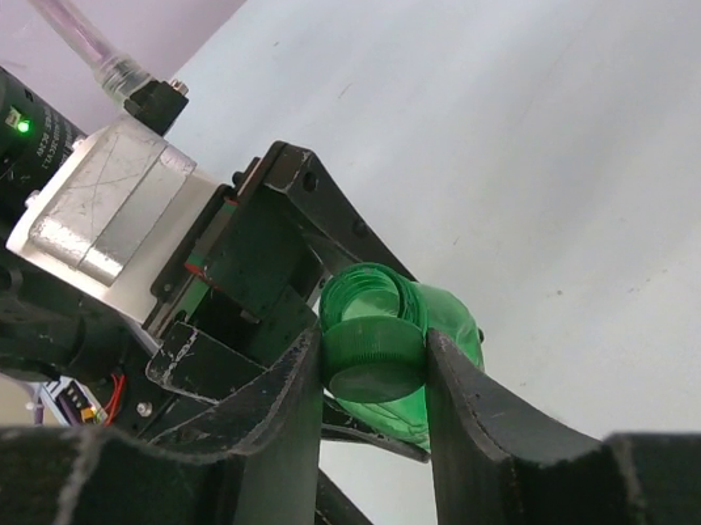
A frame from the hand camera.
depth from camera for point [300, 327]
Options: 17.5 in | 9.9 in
9.9 in
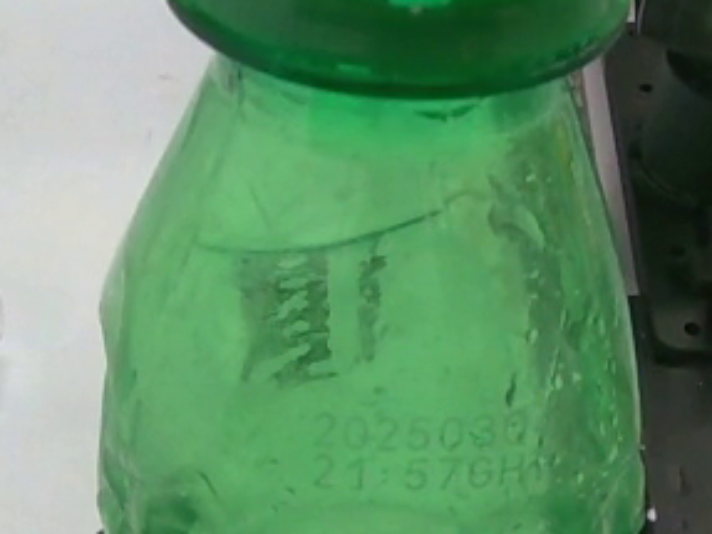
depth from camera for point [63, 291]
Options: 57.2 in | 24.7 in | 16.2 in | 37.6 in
16.2 in
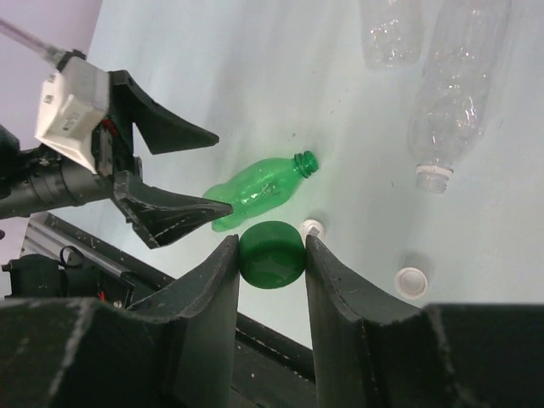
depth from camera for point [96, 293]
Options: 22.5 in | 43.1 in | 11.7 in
22.5 in
